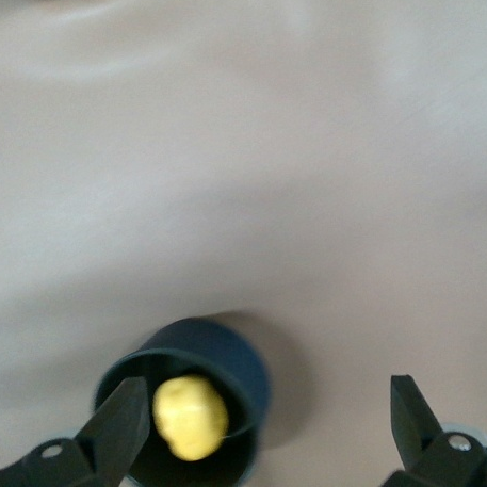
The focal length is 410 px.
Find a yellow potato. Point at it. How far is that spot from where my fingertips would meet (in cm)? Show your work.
Where the fingertips would meet: at (269, 383), depth ≈ 16.4 cm
Yellow potato: at (189, 409), depth ≈ 41.8 cm
Ahead = object depth - fingertip depth = 41.8 - 16.4 = 25.4 cm
Right of the fingertips ≈ -9.9 cm
Down from the fingertips ≈ 12.0 cm
Straight-line distance = sqrt(ahead^2 + right^2 + down^2) = sqrt(25.4^2 + (-9.9)^2 + 12.0^2) = 29.8 cm
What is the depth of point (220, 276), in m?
0.44
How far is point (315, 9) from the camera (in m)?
0.37
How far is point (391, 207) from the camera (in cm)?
39.9
